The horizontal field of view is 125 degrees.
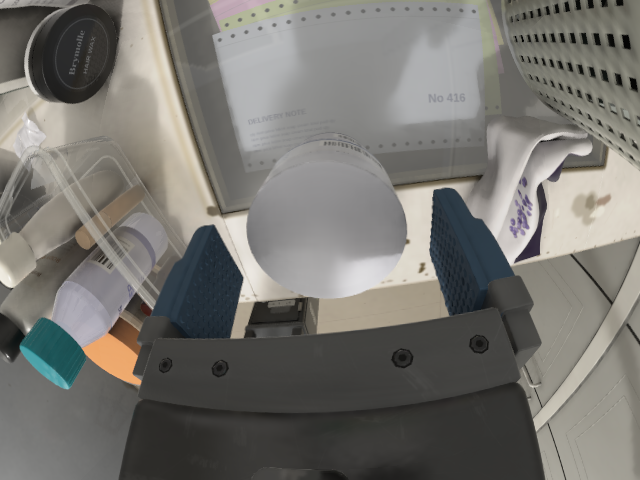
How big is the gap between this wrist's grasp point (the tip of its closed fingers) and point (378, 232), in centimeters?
2.4

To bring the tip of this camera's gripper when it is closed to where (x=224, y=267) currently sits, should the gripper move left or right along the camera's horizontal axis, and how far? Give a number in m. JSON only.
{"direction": "left", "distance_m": 0.047}

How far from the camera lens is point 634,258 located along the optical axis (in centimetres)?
26.9

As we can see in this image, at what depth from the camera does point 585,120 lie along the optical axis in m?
0.112

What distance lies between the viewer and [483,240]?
0.085 metres

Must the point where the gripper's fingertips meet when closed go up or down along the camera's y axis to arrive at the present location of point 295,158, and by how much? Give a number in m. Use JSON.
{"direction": "up", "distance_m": 0.036}

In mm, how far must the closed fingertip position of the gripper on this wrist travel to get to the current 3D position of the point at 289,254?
21

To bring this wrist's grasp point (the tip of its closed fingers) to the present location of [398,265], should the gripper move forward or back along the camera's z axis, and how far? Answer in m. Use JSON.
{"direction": "forward", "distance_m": 0.129}

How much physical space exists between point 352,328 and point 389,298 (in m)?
0.263

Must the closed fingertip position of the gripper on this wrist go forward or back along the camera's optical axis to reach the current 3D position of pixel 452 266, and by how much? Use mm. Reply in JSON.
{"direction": "back", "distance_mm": 32}

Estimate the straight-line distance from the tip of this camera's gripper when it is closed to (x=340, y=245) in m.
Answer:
0.009

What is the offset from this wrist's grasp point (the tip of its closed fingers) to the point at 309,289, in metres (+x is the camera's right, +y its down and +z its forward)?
(-0.008, 0.026, 0.021)

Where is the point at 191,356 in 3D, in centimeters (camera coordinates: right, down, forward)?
(-3.4, 3.1, 6.8)

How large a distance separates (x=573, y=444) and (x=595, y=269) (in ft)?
1.364

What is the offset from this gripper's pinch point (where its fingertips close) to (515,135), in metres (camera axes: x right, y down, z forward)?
(0.130, -0.070, 0.028)

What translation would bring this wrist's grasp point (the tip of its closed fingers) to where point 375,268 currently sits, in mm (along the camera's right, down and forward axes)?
(25, 15, 12)

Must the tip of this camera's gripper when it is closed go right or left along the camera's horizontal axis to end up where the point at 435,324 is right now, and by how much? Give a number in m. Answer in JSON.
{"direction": "right", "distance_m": 0.024}

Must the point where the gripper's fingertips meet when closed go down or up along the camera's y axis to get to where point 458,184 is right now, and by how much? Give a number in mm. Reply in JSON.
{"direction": "up", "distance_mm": 44}

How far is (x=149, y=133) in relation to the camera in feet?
0.663

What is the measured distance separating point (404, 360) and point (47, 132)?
35.8 centimetres
